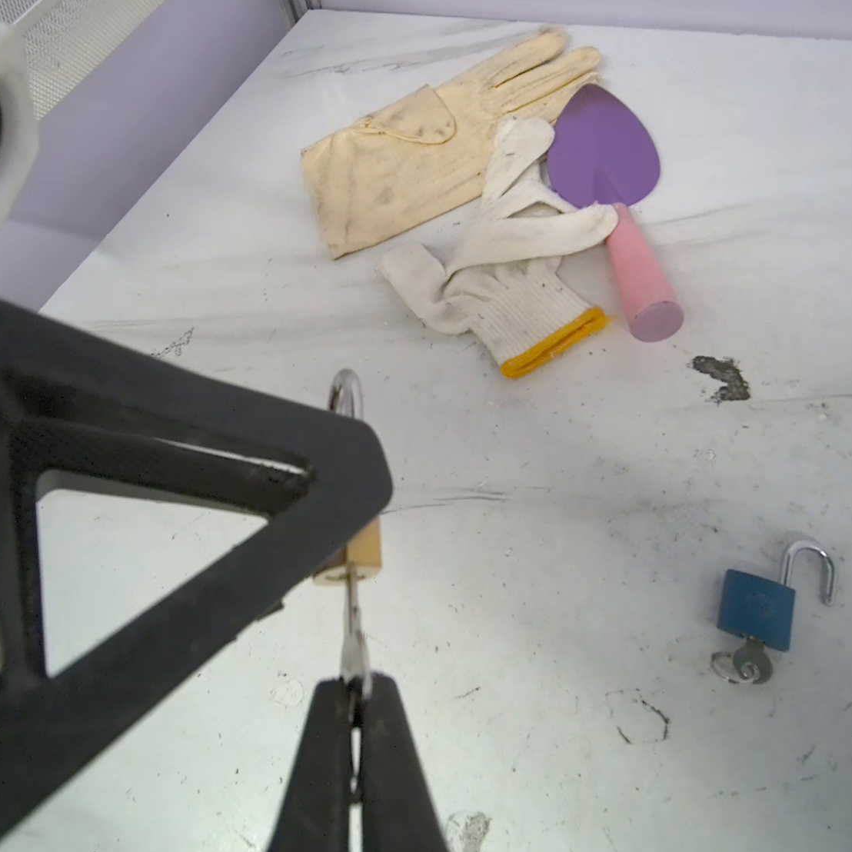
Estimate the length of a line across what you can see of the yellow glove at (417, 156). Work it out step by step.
Actual size ≈ 23.5 cm
Edge pixels: (315, 205), (595, 73)
Apparent size = √((595 − 315)² + (205 − 73)²) = 310 px
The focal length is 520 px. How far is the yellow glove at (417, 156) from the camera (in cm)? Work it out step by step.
Depth = focal length × actual size / apparent size = 520 × 23.5 / 310 = 39.4 cm
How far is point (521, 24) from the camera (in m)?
0.476
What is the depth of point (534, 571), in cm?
26.3
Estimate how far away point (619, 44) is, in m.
0.424
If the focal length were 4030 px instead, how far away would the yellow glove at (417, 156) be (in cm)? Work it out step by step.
Depth = focal length × actual size / apparent size = 4030 × 23.5 / 310 = 305.5 cm
